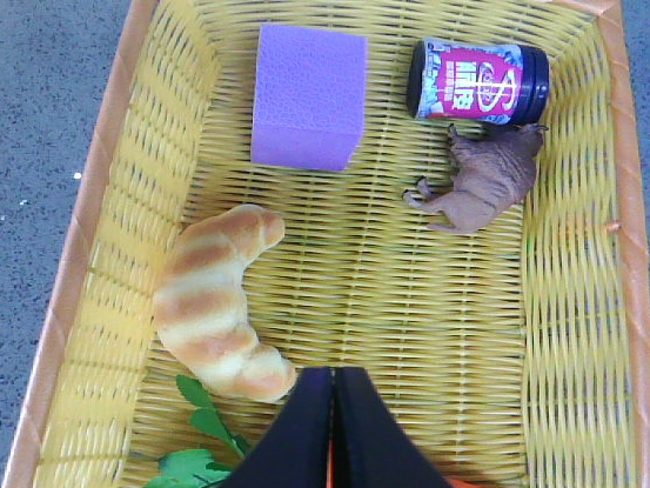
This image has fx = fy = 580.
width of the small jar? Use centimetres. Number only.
4.3
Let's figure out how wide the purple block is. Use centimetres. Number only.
5.9
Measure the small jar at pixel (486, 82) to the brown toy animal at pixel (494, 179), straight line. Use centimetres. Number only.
5.9
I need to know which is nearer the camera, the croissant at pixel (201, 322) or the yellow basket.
croissant
